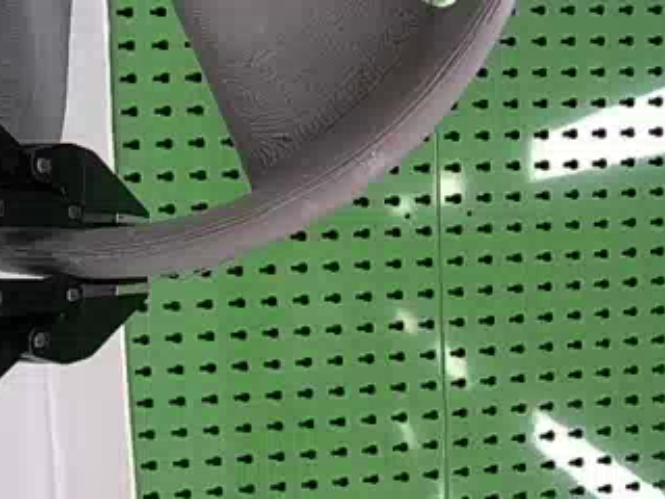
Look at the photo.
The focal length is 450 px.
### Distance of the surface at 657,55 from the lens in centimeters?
approx. 66.8 cm

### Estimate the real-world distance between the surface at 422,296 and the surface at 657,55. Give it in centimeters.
approx. 50.3 cm

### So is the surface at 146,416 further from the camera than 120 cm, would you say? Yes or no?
no

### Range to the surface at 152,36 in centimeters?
approx. 61.6 cm

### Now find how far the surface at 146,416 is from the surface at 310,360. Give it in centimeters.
approx. 26.7 cm

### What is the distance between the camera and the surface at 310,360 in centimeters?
approx. 69.1 cm

